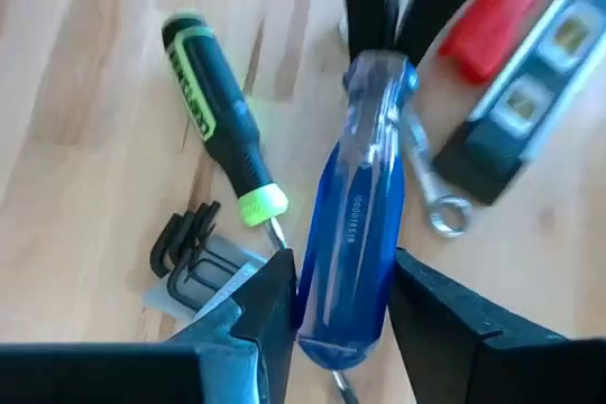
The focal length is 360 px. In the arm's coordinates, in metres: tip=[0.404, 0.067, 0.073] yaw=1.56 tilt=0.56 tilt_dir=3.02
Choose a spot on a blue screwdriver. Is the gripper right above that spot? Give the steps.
Blue screwdriver: pixel (350, 257)
Spot straight below the gripper: (344, 264)
Offset right in the picture ≈ -0.002 m
Offset up in the picture ≈ 0.002 m
Picture right, in the arm's axes = (cos(yaw), sin(yaw)) = (cos(1.56), sin(1.56)) = (0.011, 1.000)
Picture up, in the arm's axes = (-sin(yaw), cos(yaw)) = (-1.000, 0.011)
Move = offset right · picture right + offset up · picture up = -0.002 · (0.011, 1.000) + 0.002 · (-1.000, 0.011) = (-0.002, -0.002) m
Goal = tip + move = (0.404, 0.067) + (-0.002, -0.002) = (0.402, 0.065) m
Distance to move = √((-0.002)² + (-0.002)²) = 0.003 m
Lined up (within 0.02 m)? 0.003 < 0.02, so yes
